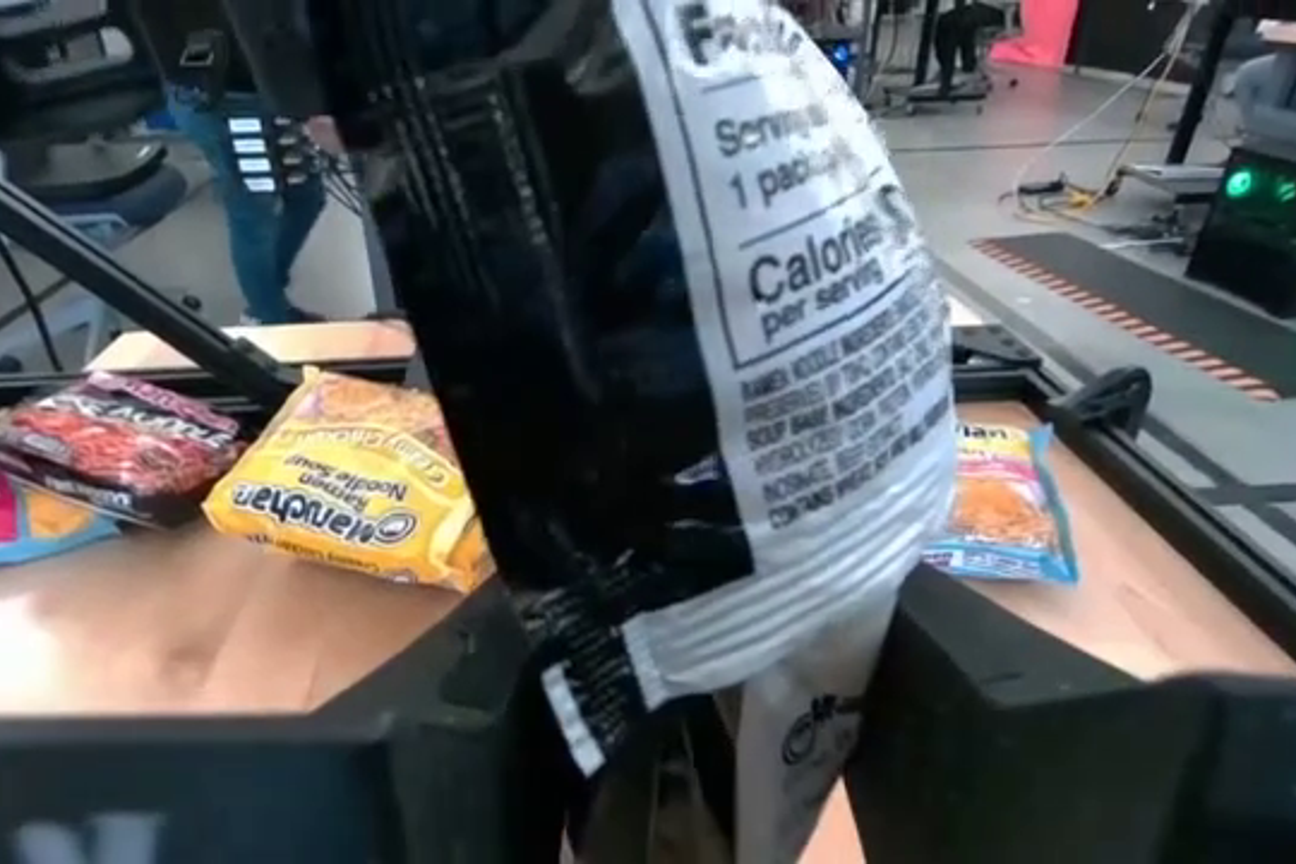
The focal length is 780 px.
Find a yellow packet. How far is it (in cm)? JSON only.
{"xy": [344, 493], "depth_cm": 36.4}
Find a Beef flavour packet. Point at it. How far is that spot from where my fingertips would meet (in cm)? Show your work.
Where the fingertips would meet: at (669, 562), depth ≈ 10.9 cm
Beef flavour packet: at (663, 274), depth ≈ 5.6 cm
Forward = object depth - fingertip depth = 5.6 - 10.9 = -5.3 cm
Right of the fingertips ≈ -0.6 cm
Down from the fingertips ≈ -3.0 cm
Straight-line distance = √(forward² + right² + down²) = √((-5.3)² + (-0.6)² + (-3.0)²) = 6.1 cm
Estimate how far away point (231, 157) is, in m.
1.823
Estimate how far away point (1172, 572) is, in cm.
38.2
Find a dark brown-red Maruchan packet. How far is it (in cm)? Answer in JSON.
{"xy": [114, 442], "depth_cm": 42.5}
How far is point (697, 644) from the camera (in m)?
0.063
